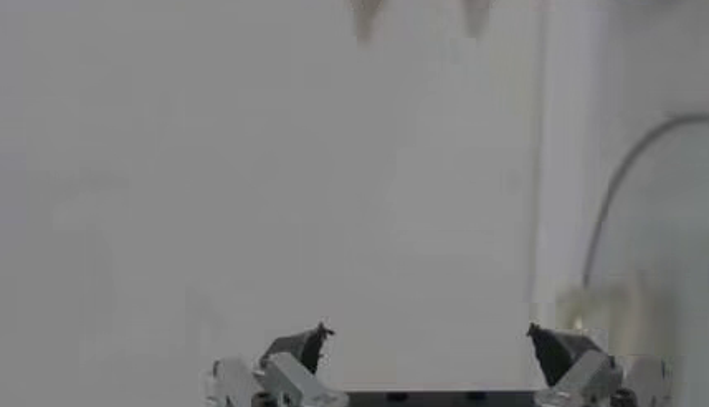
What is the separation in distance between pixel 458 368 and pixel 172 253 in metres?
0.340

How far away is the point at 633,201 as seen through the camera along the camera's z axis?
364 millimetres

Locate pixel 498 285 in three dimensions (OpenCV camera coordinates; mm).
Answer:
(168, 95, 618)

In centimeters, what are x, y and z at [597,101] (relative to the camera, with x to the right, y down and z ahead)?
(20.5, -8.6, 44.3)

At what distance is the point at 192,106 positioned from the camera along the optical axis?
0.602 m

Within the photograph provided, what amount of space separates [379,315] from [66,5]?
1.546ft

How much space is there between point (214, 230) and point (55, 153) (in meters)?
0.179

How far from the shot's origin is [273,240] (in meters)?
0.599

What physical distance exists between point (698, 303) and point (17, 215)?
60.9 centimetres

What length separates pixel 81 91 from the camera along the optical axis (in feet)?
1.949

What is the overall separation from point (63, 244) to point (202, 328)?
0.165 m

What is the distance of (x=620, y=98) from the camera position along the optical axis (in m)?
0.394

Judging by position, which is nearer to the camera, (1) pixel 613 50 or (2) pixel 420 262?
(1) pixel 613 50

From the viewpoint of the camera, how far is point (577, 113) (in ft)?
1.603

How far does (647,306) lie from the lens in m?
0.337

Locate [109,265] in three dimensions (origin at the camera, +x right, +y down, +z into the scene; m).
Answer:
(-0.252, 0.064, 0.583)

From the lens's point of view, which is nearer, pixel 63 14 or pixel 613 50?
pixel 613 50

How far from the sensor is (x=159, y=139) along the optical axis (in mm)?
597

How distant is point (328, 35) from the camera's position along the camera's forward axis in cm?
61.8

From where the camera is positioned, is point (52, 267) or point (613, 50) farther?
point (52, 267)

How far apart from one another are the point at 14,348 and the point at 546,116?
606mm
